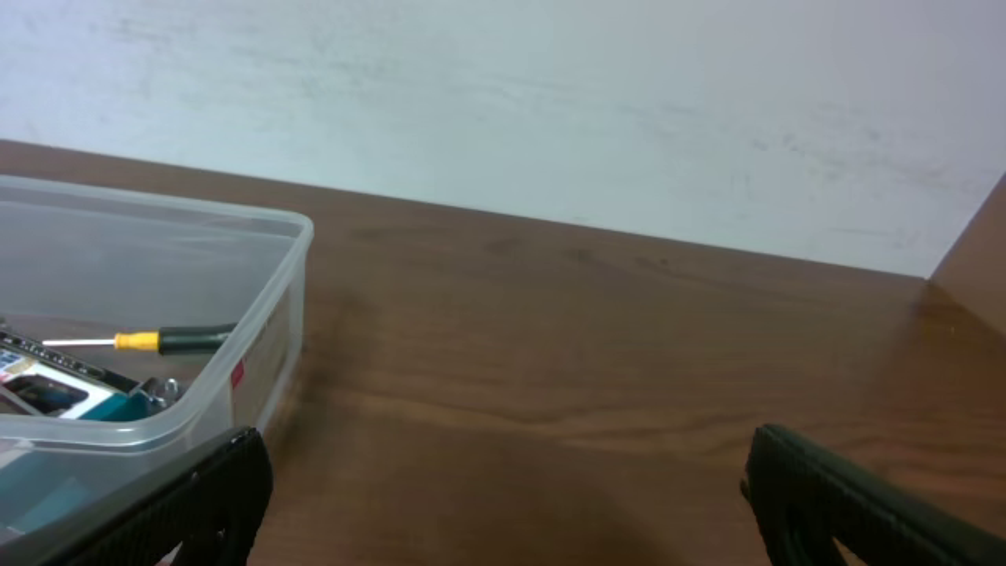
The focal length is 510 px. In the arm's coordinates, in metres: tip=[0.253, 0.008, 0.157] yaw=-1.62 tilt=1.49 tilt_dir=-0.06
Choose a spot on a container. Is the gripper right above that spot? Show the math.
Container: at (123, 260)
Going straight down, the gripper lands: below the picture
Gap right in the picture ≈ -0.236 m
Gap up in the picture ≈ 0.226 m
Picture right, in the arm's axes = (cos(yaw), sin(yaw)) = (cos(-1.62), sin(-1.62)) = (-0.049, -0.999)
Picture up, in the arm's axes = (-sin(yaw), cos(yaw)) = (0.999, -0.049)
Move = gap right × picture right + gap up × picture up = -0.236 × (-0.049, -0.999) + 0.226 × (0.999, -0.049) = (0.237, 0.225) m
Goal = tip + move = (0.253, 0.008) + (0.237, 0.225) = (0.490, 0.233) m
Distance to move = √(0.237² + 0.225²) = 0.327 m
Lined up (within 0.02 m)? 0.327 ≥ 0.02, so no
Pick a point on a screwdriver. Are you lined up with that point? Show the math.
Screwdriver: at (176, 338)
Going straight down, the gripper lands: below the picture
Gap right in the picture ≈ -0.188 m
Gap up in the picture ≈ 0.189 m
Picture right, in the arm's axes = (cos(yaw), sin(yaw)) = (cos(-1.62), sin(-1.62)) = (-0.049, -0.999)
Picture up, in the arm's axes = (-sin(yaw), cos(yaw)) = (0.999, -0.049)
Move = gap right × picture right + gap up × picture up = -0.188 × (-0.049, -0.999) + 0.189 × (0.999, -0.049) = (0.198, 0.179) m
Goal = tip + move = (0.253, 0.008) + (0.198, 0.179) = (0.451, 0.187) m
Distance to move = √(0.198² + 0.179²) = 0.267 m
Lined up (within 0.02 m)? 0.267 ≥ 0.02, so no
